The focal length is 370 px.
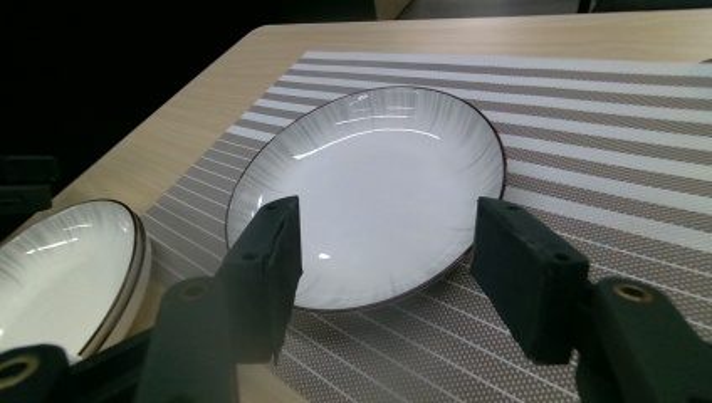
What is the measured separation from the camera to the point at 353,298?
19.2cm

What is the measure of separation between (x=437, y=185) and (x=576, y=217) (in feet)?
0.266

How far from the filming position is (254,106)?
0.399 m

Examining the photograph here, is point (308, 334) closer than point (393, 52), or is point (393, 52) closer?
point (308, 334)

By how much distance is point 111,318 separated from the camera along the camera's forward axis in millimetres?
212

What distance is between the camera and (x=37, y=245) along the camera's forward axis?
30.4 cm

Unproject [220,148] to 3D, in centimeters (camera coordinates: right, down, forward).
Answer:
(-13.5, -5.2, 36.6)

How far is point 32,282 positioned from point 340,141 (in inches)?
10.90

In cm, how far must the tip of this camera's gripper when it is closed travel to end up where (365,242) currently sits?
11.7

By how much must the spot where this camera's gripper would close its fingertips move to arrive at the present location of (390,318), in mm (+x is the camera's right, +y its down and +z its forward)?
(10, 58, 86)

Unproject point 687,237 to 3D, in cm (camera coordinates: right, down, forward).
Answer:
(16.2, 1.8, 17.6)

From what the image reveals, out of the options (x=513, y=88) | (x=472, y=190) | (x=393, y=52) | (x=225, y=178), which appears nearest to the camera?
(x=472, y=190)

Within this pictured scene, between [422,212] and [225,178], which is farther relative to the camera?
[225,178]

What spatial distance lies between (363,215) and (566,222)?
0.119m

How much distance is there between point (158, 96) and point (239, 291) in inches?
41.64

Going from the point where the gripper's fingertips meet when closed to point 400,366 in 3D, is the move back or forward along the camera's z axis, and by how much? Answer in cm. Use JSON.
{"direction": "forward", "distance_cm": 6.8}

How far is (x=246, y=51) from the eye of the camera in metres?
0.514

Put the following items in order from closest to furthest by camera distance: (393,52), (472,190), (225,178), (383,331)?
(383,331) < (472,190) < (225,178) < (393,52)

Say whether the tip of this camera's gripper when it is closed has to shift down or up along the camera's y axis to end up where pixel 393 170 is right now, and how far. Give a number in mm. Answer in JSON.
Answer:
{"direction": "up", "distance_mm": 28}

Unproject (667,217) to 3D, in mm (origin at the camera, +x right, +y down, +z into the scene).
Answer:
(160, 9, 185)

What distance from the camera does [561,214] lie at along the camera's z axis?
20.5 centimetres

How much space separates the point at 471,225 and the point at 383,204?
0.205 ft

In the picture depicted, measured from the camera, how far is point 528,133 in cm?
25.0

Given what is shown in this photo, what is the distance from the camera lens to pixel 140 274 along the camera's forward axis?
0.780ft

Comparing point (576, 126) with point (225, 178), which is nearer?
point (576, 126)

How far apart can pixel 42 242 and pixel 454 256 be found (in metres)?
0.336

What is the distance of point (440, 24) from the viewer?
38.6 centimetres
